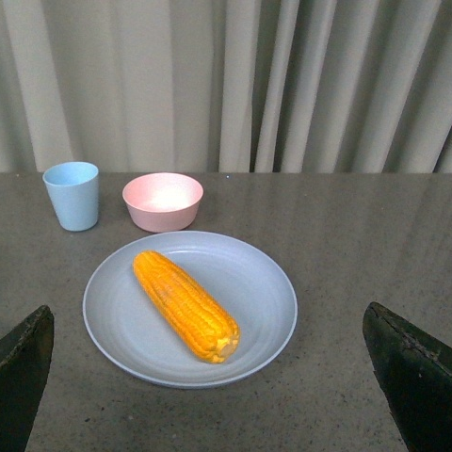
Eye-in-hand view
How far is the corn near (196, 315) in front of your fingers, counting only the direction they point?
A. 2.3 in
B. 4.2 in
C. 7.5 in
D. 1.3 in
C
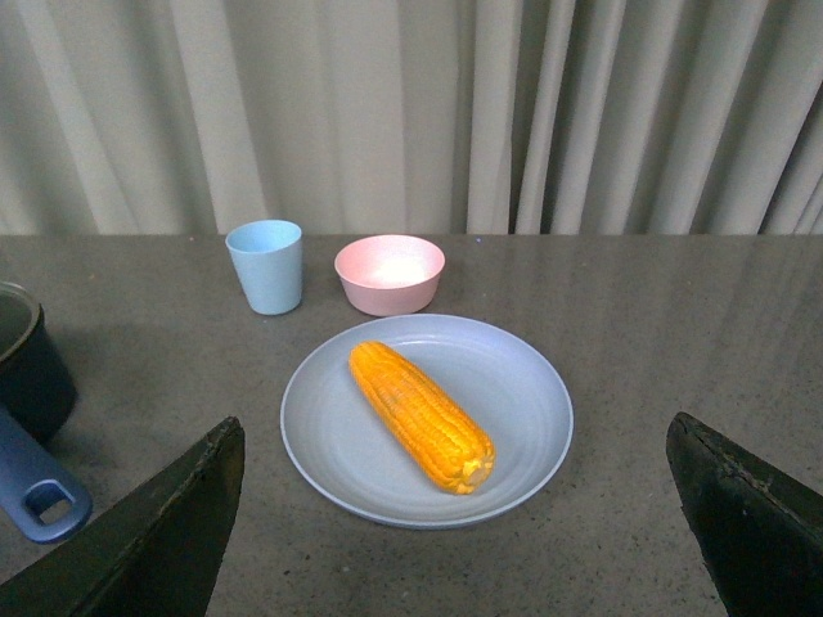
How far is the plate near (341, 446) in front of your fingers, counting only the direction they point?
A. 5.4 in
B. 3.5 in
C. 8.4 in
C
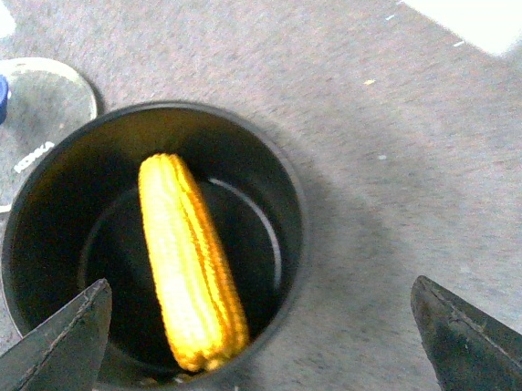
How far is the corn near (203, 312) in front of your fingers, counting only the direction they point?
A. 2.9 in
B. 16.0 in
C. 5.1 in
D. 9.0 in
A
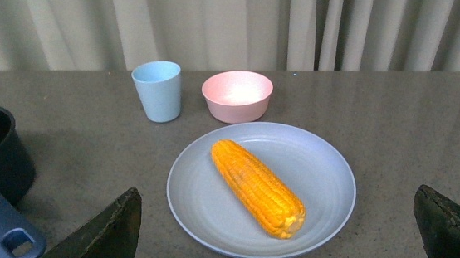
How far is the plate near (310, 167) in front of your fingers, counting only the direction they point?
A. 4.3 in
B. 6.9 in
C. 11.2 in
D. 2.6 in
C
